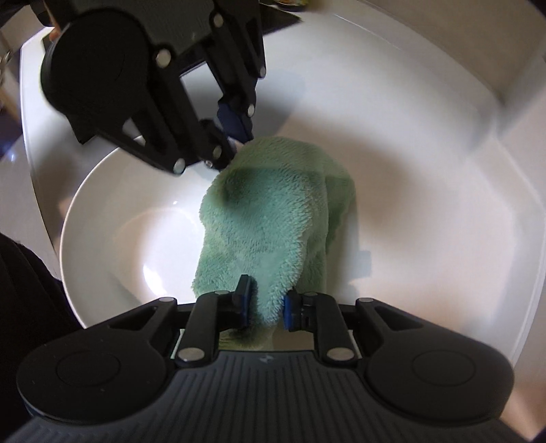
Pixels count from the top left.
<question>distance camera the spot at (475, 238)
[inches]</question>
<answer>7.8 in.</answer>
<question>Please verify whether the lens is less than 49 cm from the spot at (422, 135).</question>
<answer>Yes</answer>
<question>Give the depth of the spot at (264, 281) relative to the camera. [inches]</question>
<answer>The spot at (264, 281) sits about 4.5 in away.</answer>
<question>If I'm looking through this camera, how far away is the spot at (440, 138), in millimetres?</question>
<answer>Estimated at 234 mm.</answer>
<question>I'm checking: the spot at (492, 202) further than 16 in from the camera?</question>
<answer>No</answer>
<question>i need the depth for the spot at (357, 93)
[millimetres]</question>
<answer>It's about 247 mm away.</answer>
